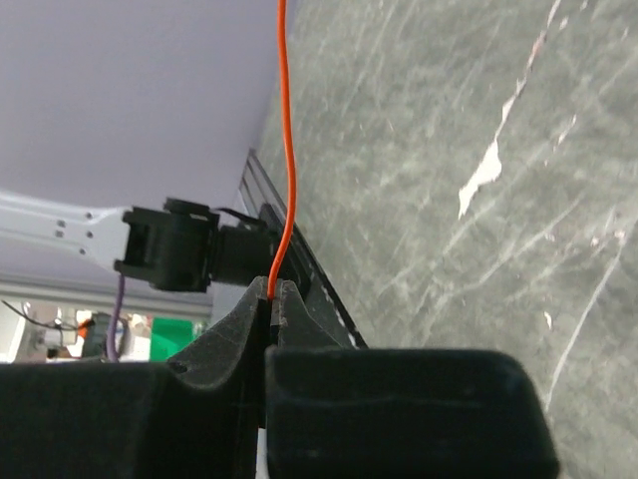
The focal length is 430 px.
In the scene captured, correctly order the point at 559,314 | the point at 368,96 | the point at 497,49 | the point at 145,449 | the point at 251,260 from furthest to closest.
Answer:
the point at 251,260, the point at 368,96, the point at 497,49, the point at 559,314, the point at 145,449

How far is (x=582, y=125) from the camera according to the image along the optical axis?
167 millimetres

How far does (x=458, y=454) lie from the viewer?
1.21 inches

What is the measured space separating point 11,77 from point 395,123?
1.882 feet

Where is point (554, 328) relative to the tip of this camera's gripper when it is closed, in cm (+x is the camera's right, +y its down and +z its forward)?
(10.1, 1.5, 1.4)

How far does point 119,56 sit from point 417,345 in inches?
23.25

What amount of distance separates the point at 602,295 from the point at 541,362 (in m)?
0.034

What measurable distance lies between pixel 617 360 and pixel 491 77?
14.0cm

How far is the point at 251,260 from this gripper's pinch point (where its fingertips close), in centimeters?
28.9

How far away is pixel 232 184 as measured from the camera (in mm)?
731

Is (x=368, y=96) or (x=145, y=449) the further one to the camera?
(x=368, y=96)

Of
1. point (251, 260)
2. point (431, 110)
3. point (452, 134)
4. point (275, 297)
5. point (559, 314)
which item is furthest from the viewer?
point (251, 260)

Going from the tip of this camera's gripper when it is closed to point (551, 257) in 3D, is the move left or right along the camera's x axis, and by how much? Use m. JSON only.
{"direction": "right", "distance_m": 0.103}

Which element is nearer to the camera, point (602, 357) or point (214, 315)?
point (602, 357)

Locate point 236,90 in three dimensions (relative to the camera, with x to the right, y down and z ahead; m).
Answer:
(-0.129, -0.231, 0.663)

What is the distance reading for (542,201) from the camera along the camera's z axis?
177 millimetres

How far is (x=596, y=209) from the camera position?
157 millimetres

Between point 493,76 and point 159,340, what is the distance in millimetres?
729

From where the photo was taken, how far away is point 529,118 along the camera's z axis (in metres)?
0.191

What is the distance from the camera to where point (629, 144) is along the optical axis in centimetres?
15.0

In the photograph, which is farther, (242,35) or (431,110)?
(242,35)

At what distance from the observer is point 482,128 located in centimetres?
21.6

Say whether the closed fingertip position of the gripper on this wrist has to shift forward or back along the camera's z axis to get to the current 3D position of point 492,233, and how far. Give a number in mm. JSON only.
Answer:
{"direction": "forward", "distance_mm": 50}

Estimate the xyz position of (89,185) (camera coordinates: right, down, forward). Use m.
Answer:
(-0.368, -0.087, 0.667)

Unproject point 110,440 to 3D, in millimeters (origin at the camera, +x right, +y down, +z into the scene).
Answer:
(-15, 14, 30)

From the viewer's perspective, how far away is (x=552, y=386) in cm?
16.0

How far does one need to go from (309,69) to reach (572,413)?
1.463 ft
